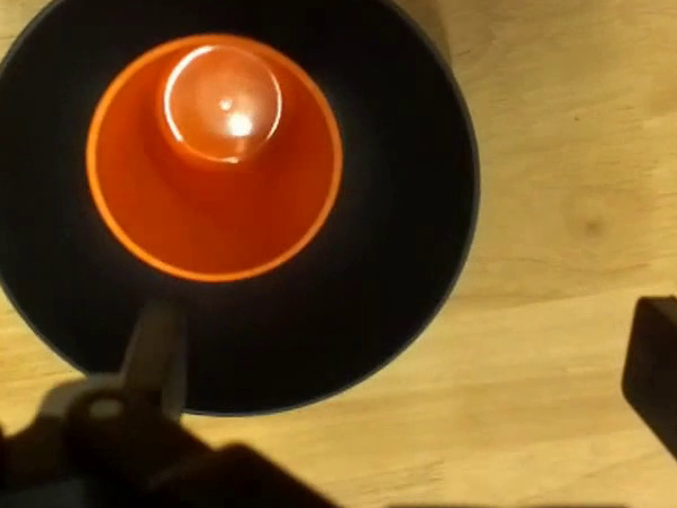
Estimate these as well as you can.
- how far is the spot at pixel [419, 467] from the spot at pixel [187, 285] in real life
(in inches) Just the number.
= 6.0
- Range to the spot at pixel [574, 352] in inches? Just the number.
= 15.5
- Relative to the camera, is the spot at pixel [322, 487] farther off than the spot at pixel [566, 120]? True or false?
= true
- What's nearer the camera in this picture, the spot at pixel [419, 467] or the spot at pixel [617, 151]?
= spot at pixel [617, 151]
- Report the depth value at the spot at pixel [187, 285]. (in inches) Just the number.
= 13.7
